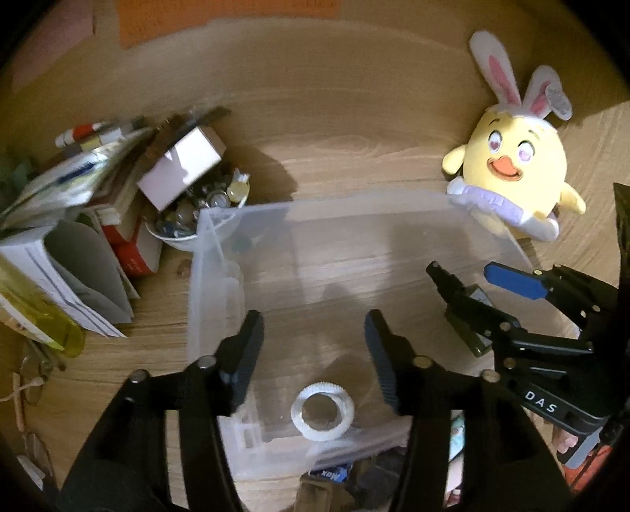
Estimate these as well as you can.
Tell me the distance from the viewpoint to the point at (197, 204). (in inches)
The camera is 7.3 inches from the point at (197, 204).
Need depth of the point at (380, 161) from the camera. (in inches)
Roughly 11.6 inches from the viewpoint.
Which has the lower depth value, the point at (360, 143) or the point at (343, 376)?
Closer: the point at (343, 376)
